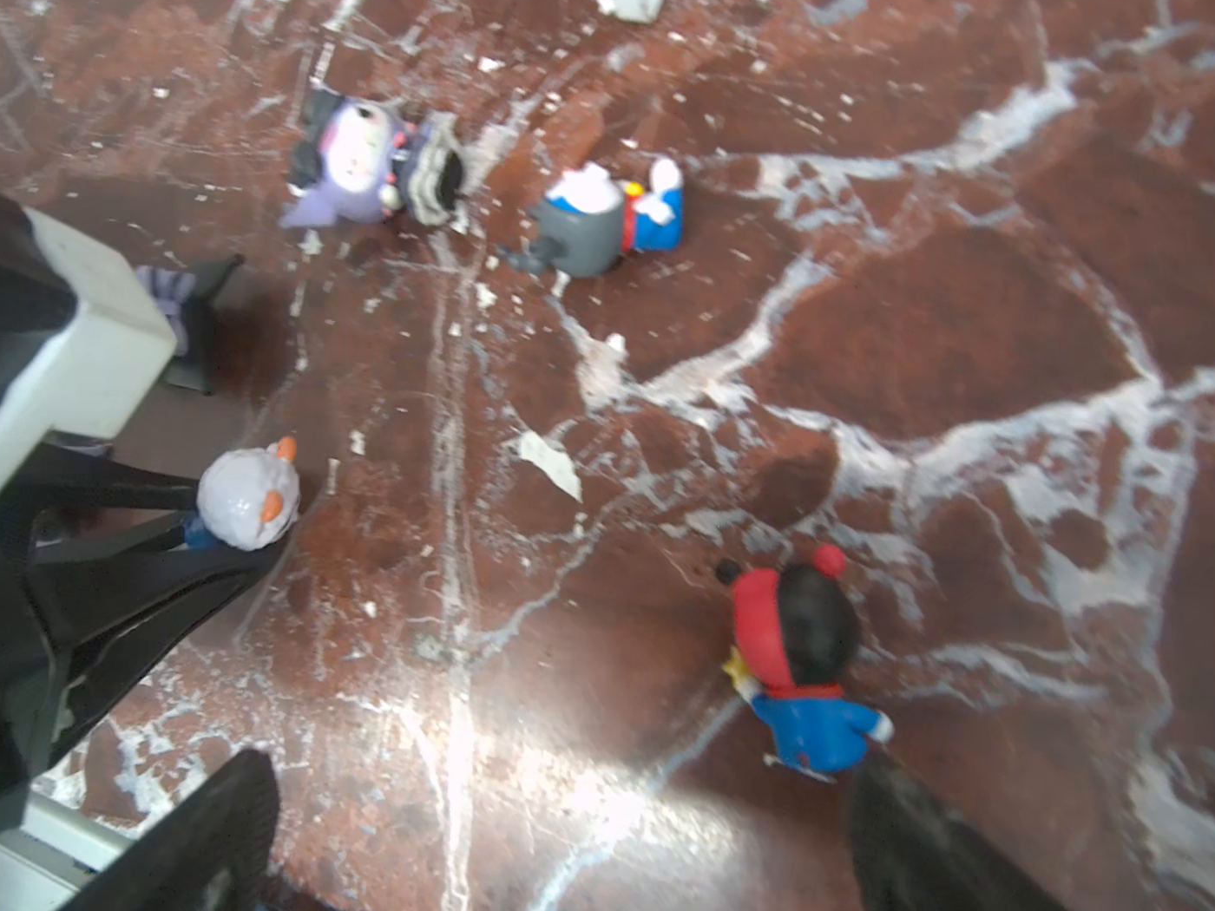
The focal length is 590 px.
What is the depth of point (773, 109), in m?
0.19
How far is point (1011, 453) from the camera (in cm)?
15.3
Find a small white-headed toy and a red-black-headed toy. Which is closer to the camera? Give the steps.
Small white-headed toy: pixel (247, 488), depth ≈ 17.8 cm
Red-black-headed toy: pixel (797, 618), depth ≈ 13.9 cm
Compare the depths: 13.9 < 17.8
Answer: red-black-headed toy
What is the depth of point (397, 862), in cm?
18.4
